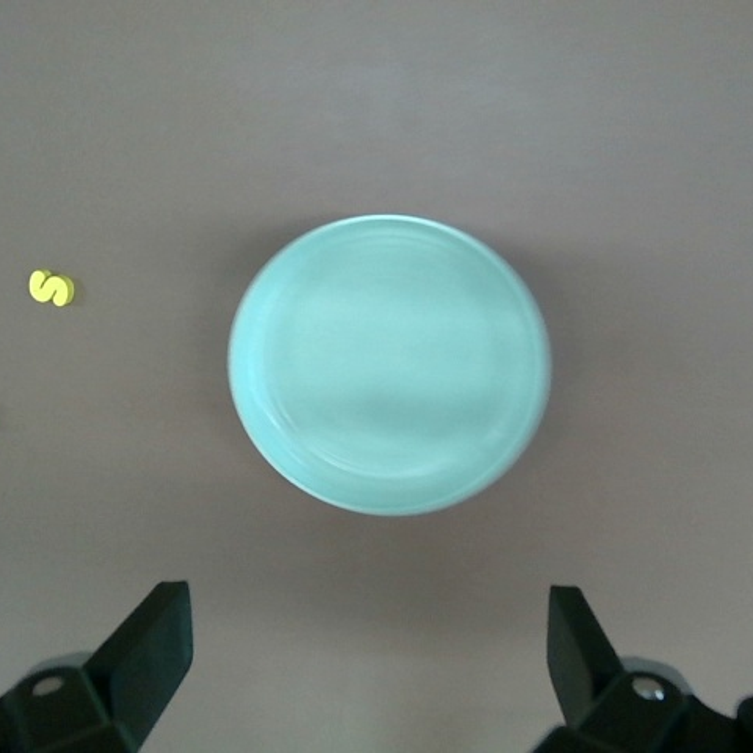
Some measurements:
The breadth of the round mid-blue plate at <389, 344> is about 20.1 cm.
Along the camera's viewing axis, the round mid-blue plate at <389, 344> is 39.9 cm out.
